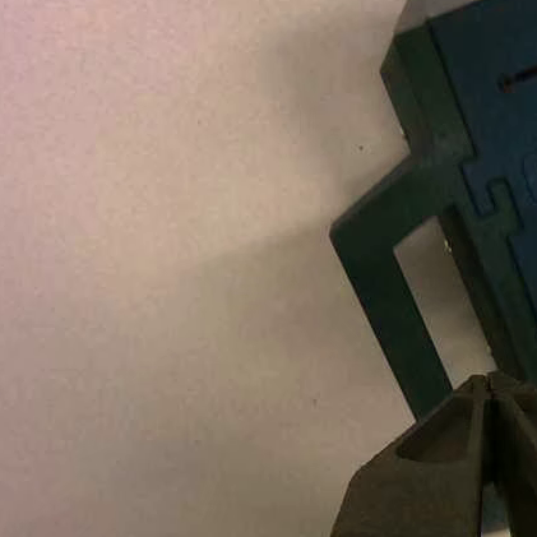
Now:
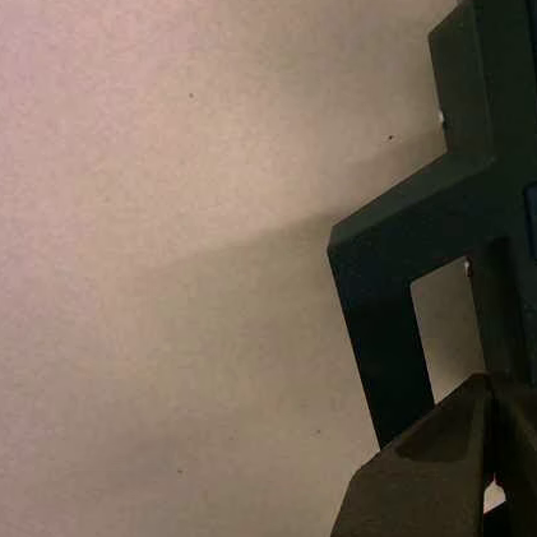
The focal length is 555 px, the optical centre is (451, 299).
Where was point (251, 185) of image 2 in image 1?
[250, 192]
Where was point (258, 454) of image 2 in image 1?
[264, 423]
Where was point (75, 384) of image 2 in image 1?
[109, 367]
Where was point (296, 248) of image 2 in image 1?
[289, 242]
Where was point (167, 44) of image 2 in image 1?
[180, 83]
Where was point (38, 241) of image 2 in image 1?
[78, 247]
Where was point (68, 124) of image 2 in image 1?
[102, 150]
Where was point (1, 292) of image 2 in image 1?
[48, 291]
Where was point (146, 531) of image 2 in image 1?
[169, 498]
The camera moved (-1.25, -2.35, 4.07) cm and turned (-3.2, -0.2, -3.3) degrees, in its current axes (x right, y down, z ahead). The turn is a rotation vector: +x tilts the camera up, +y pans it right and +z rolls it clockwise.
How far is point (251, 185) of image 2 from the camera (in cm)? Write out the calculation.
Match in image 1: (250, 192)
Lens distortion: small
With the camera's turn undone = (250, 192) rotated by (3.2, 0.2, 3.3) degrees = (257, 148)
Disparity in y = 148 − 185 = -37 px
Pixels from centre = 148 − 299 = -151 px
Depth = (focal length × move down − pixels from centre × move ahead) ÷ disparity = (555 × (-2.35) − (-151) × 4.07) ÷ (-37) = (-1304.25 − (-614.57)) ÷ (-37) = -689.68 ÷ (-37) = 18.6 cm
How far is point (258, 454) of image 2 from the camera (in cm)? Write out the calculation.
Match in image 1: (264, 423)
Lens distortion: small
With the camera's turn undone = (264, 423) rotated by (3.2, 0.2, 3.3) degrees = (262, 380)
Disparity in y = 380 − 454 = -74 px
Pixels from centre = 380 − 299 = 81 px
Depth = (focal length × move down − pixels from centre × move ahead) ÷ disparity = (555 × (-2.35) − 81 × 4.07) ÷ (-74) = (-1304.25 − 329.67) ÷ (-74) = -1633.92 ÷ (-74) = 22.1 cm
